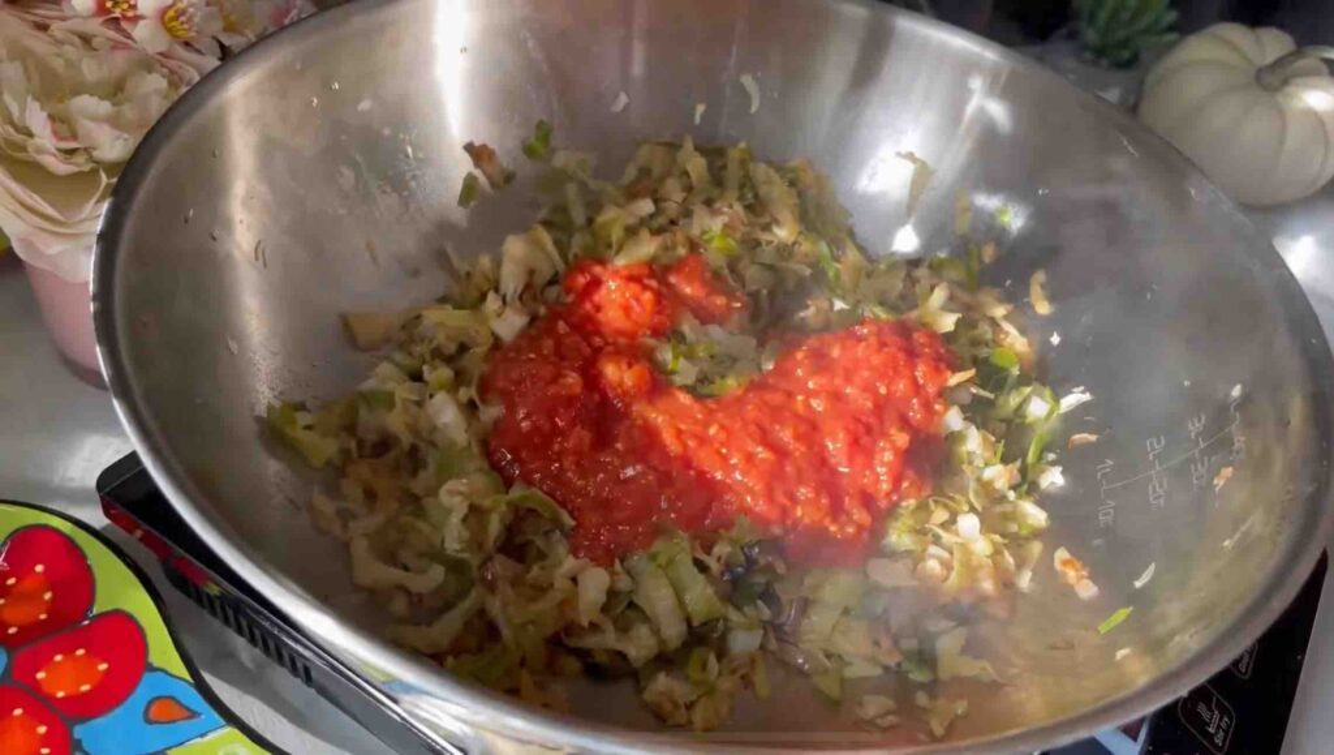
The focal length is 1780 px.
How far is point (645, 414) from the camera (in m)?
0.535
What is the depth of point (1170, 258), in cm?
53.9
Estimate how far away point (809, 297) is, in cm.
59.3
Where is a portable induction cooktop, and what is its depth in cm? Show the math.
Location: (1180, 725)
Edge pixels: (107, 510), (1283, 707)
Size in pixels = sqrt((1283 - 107)^2 + (707 - 510)^2) = 1192 px
Physical size: about 33.1 cm
Distance from the camera = focal length * physical size / size in pixels = 1780 * 33.1 / 1192 = 49.4 cm
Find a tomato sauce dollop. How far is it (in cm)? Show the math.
Location: (722, 444)
Edge pixels: (482, 391), (938, 444)
Size in pixels = sqrt((938 - 482)^2 + (444 - 391)^2) = 459 px
Physical size: about 13.7 cm
Distance from the camera = focal length * physical size / size in pixels = 1780 * 13.7 / 459 = 53.1 cm
